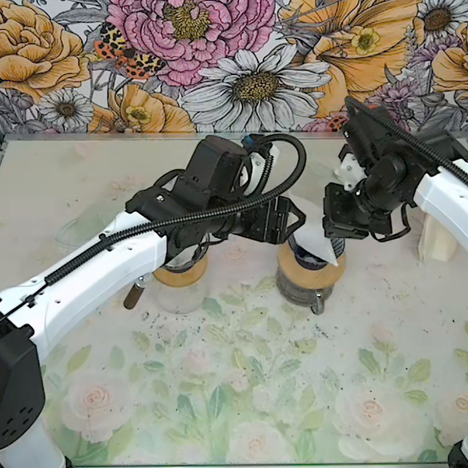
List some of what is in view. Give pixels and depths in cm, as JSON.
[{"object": "smoked grey glass carafe", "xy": [299, 295], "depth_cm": 94.0}, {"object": "clear glass carafe brown handle", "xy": [176, 299], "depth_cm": 96.0}]
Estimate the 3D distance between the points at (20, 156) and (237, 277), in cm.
60.1
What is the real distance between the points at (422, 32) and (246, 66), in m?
0.370
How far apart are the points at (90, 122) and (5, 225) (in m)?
0.333
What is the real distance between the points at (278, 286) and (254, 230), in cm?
29.2
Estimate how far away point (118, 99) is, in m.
1.199
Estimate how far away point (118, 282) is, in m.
0.544
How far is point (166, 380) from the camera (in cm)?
87.1
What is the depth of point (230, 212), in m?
0.554
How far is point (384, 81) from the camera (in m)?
1.164
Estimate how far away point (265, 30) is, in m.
1.061
